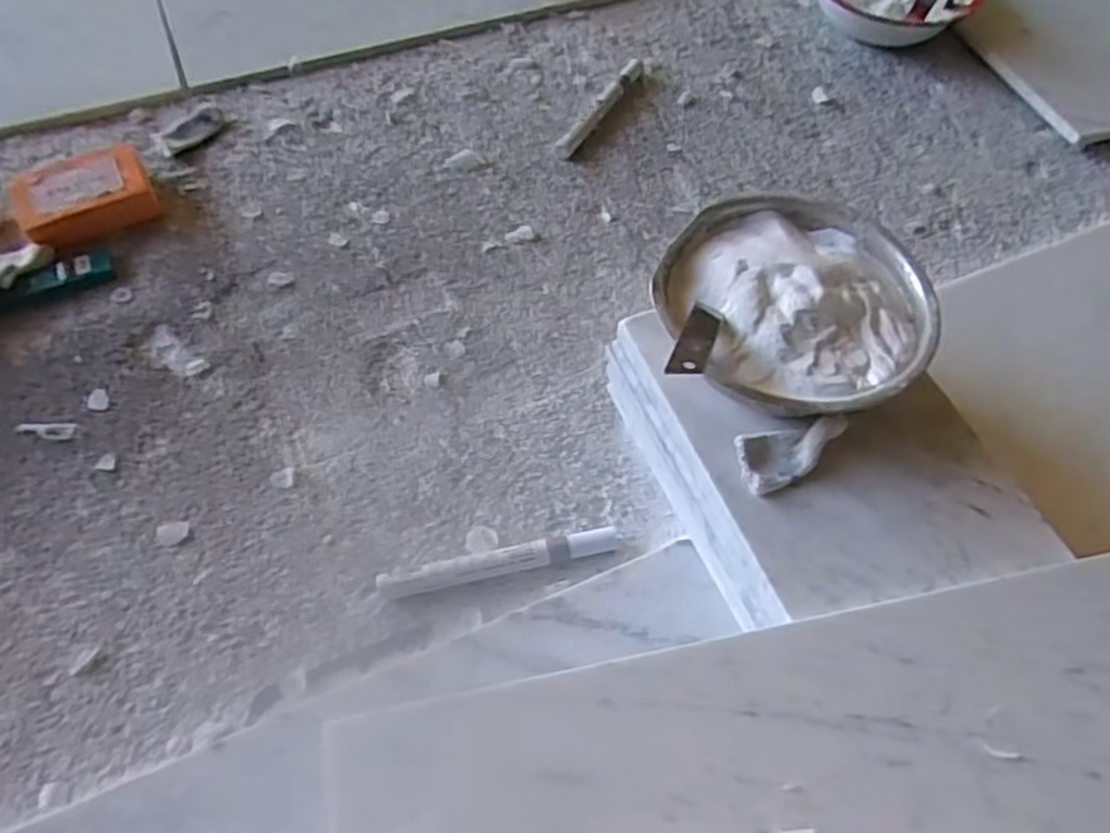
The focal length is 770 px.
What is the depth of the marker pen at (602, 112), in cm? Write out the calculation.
Edge pixels: (643, 60), (558, 156)
Actual span parallel to the image plane ≈ 11.4 cm
Span in pixels = √((643 − 558)² + (156 − 60)²) = 128 px
Distance from the camera = focal length × actual span ÷ span in pixels = 770 × 11.4 ÷ 128 = 68.6 cm
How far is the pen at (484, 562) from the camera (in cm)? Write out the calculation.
Edge pixels: (377, 588), (620, 536)
Actual span parallel to the image plane ≈ 14.7 cm
Span in pixels = √((620 − 377)² + (588 − 536)²) = 249 px
Distance from the camera = focal length × actual span ÷ span in pixels = 770 × 14.7 ÷ 249 = 45.5 cm
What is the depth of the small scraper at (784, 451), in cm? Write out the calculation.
Edge pixels: (735, 449), (848, 423)
Actual span parallel to the image plane ≈ 6.0 cm
Span in pixels = √((848 − 735)² + (449 − 423)²) = 116 px
Distance from the camera = focal length × actual span ÷ span in pixels = 770 × 6.0 ÷ 116 = 39.8 cm
